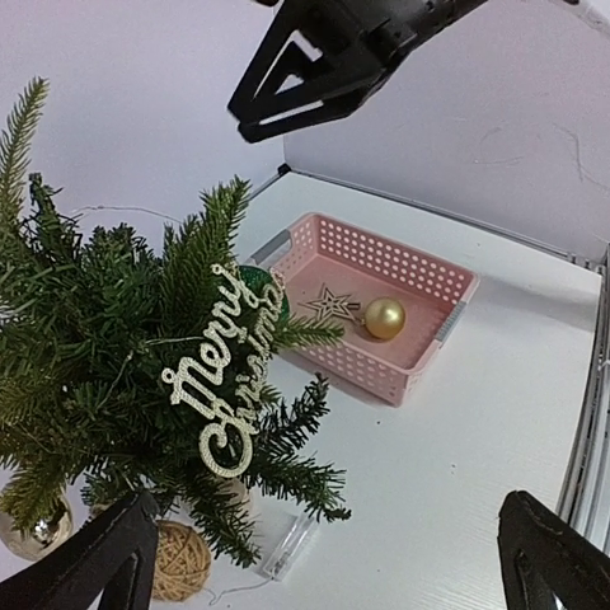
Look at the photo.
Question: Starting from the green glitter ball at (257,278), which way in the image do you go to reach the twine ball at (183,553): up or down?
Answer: Down

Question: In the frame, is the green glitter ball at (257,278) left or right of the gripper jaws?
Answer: Left

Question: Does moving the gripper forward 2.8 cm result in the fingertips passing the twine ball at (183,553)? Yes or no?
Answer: No

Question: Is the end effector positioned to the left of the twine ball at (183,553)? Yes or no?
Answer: No

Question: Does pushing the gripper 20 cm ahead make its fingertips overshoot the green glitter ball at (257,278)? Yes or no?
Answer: Yes

